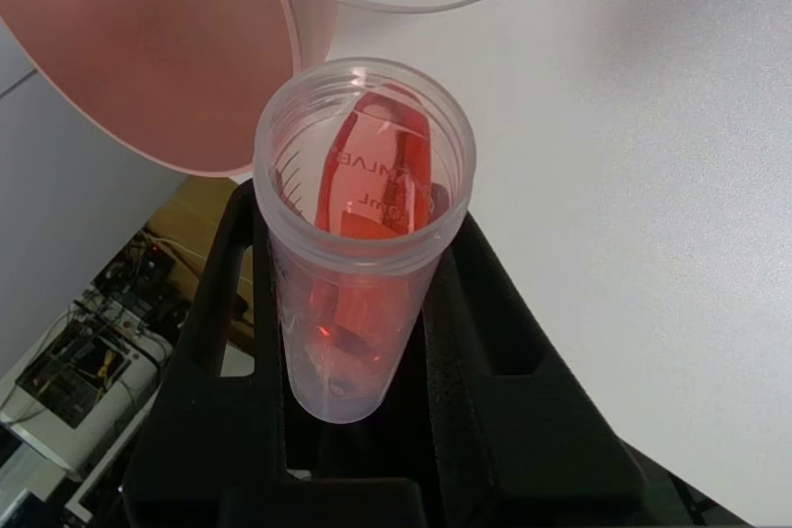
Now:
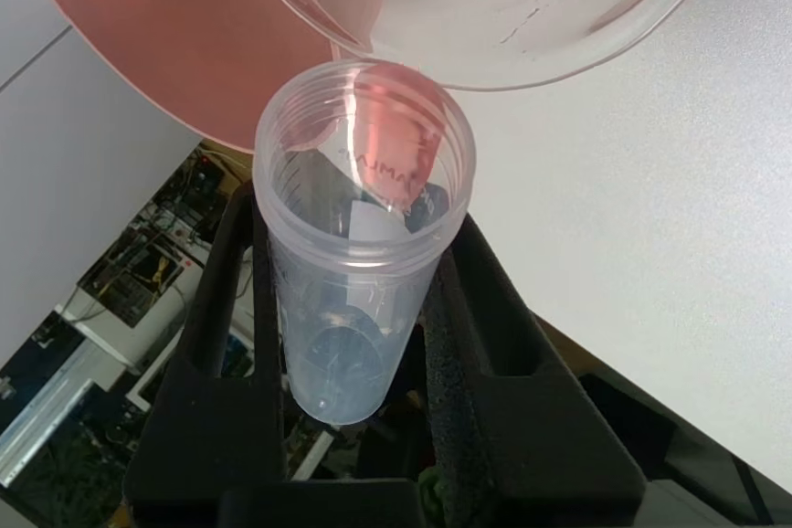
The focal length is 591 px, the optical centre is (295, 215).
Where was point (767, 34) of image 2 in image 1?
[694, 33]
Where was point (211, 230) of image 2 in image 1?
[160, 320]
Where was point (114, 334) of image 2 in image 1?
[54, 437]
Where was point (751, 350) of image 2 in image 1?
[713, 371]
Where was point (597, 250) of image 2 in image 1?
[556, 277]
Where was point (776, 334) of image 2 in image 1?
[734, 350]
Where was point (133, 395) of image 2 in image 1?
[73, 504]
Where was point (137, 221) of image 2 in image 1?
[83, 313]
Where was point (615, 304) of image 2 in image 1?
[577, 336]
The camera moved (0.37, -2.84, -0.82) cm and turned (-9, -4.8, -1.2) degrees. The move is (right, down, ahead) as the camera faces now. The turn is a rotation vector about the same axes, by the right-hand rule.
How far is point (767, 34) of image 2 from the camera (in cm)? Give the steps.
Match in image 1: (694, 33)
Lens distortion: small
Without the rotation = (694, 33) rotated by (9, 4.8, 1.2) degrees = (806, -81)
Shift in y = -81 - 34 = -115 px
Pixels from centre = -81 - 215 = -296 px
Depth = (focal length * move down - pixels from centre * move ahead) / shift = (591 * (-2.84) - (-296) * (-0.82)) / (-115) = (-1678.44 - 242.72) / (-115) = -1921.16 / (-115) = 16.7 cm
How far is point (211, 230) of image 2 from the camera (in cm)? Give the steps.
Match in image 1: (160, 320)
Lens distortion: small
Without the rotation = (160, 320) rotated by (9, 4.8, 1.2) degrees = (212, 223)
Shift in y = 223 - 230 = -7 px, too small to triangulate
Depth ~ 264.5 cm
